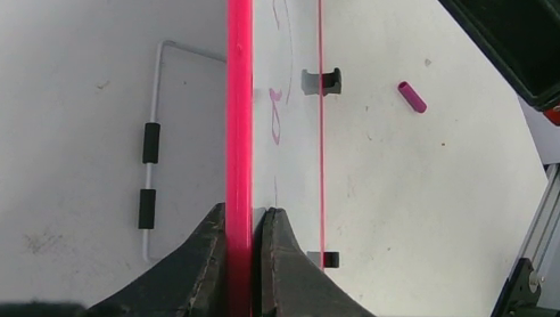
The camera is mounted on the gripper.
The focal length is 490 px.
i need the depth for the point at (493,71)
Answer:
Somewhere near 691 mm.
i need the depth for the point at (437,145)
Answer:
Somewhere near 577 mm.
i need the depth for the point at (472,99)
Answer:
Somewhere near 643 mm.
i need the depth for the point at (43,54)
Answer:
Somewhere near 286 mm.
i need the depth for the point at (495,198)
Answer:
Somewhere near 666 mm.
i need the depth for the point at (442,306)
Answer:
Somewhere near 558 mm.
